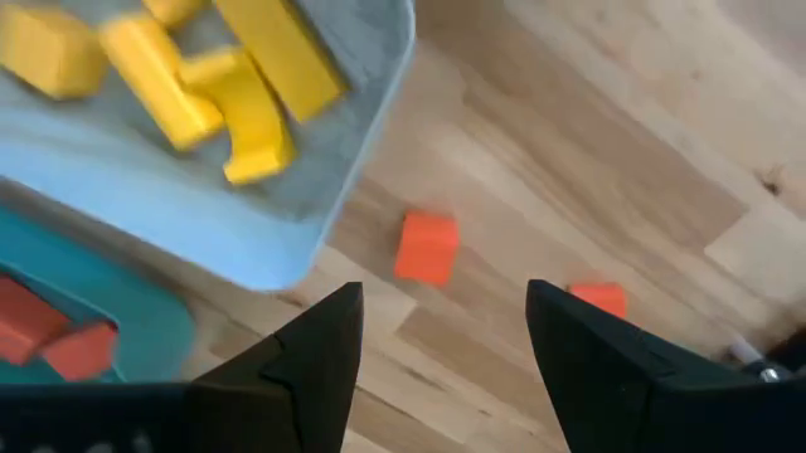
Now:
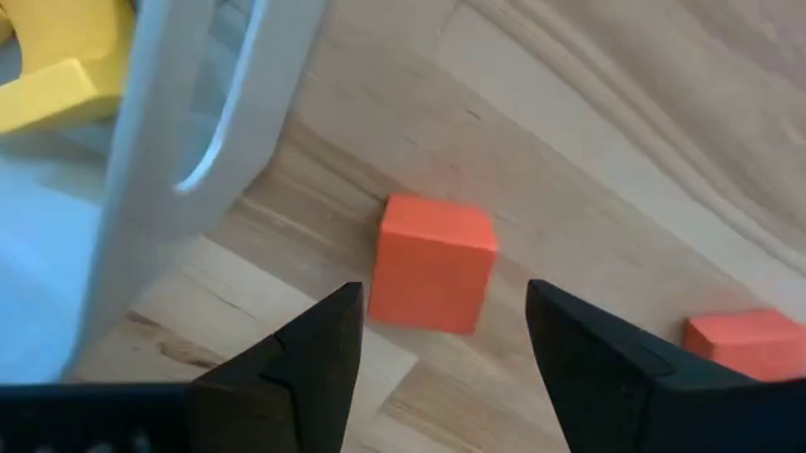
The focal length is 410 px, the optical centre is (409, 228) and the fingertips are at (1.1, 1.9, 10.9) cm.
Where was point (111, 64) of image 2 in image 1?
[281, 149]
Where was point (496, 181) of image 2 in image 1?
[461, 207]
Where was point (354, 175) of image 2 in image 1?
[390, 204]
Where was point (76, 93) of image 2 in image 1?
[269, 165]
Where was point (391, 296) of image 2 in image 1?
[406, 264]
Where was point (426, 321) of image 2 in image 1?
[422, 280]
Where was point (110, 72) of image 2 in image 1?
[284, 153]
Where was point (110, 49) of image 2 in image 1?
[279, 140]
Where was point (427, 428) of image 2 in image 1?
[422, 346]
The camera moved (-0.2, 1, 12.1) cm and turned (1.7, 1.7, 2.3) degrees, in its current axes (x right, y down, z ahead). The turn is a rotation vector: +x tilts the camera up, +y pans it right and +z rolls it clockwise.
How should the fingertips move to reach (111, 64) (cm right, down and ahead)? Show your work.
In image 1: (281, 149)
Lens distortion: small
Corrected for the turn = (281, 149) rotated by (-1.7, -1.7, -2.3) degrees = (265, 166)
Shift in x = 265 − 111 = 154 px
Pixels from centre = 265 − 409 = -144 px
Depth = (focal length × move right − pixels from centre × move ahead) ÷ shift = (410 × (-0.2) − (-144) × 12.1) ÷ 154 = (-82 − (-1742.4)) ÷ 154 = 1660.4 ÷ 154 = 10.8 cm
Right of the camera ≈ -8.0 cm
Down from the camera ≈ -4.4 cm
Offset = (right, down, depth) − fingertips = (-8.0, -4.4, 10.8) − (1.1, 1.9, 10.9) = (-9.1, -6.3, -0.1) cm
Is that point where the fingertips would close? no
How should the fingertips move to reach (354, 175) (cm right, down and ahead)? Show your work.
In image 1: (390, 204)
Lens distortion: small
Corrected for the turn = (390, 204) rotated by (-1.7, -1.7, -2.3) degrees = (377, 217)
Shift in y = 217 − 175 = 42 px
Pixels from centre = 217 − 228 = -11 px
Depth = (focal length × move down − pixels from centre × move ahead) ÷ shift = (410 × 1 − (-11) × 12.1) ÷ 42 = (410 − (-133.1)) ÷ 42 = 543.1 ÷ 42 = 12.9 cm
Right of the camera = (x − centre x) × depth ÷ focal length = (354 − 409) × 12.9 ÷ 410 = -1.7 cm
Down from the camera = (y − centre y) × depth ÷ focal length = (175 − 228) × 12.9 ÷ 410 = -1.7 cm
Offset = (right, down, depth) − fingertips = (-1.7, -1.7, 12.9) − (1.1, 1.9, 10.9) = (-2.8, -3.6, 2.0) cm
Is that point where the fingertips would close? no
